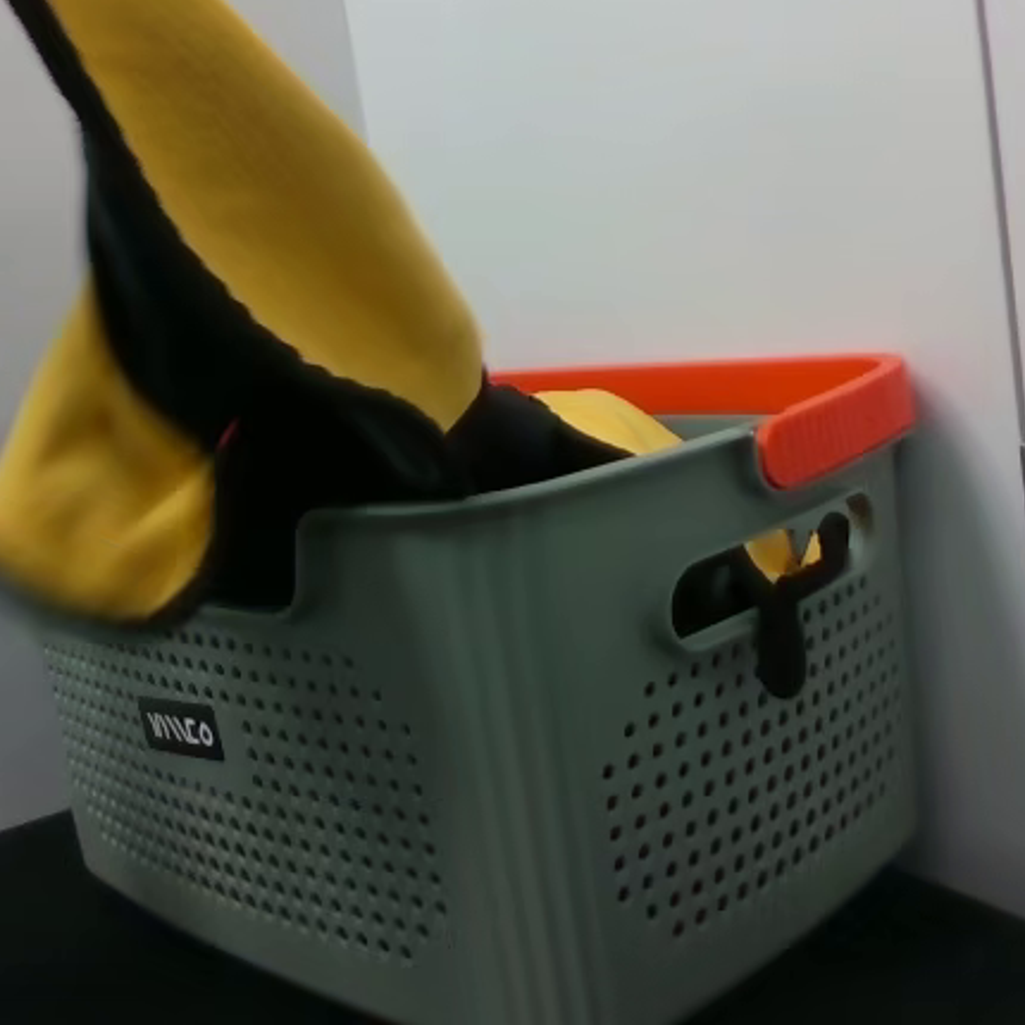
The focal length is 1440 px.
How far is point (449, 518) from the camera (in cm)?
41.4
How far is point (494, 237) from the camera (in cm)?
76.0
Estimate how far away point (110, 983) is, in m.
0.569
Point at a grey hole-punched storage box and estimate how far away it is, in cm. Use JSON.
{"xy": [494, 804], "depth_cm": 43.9}
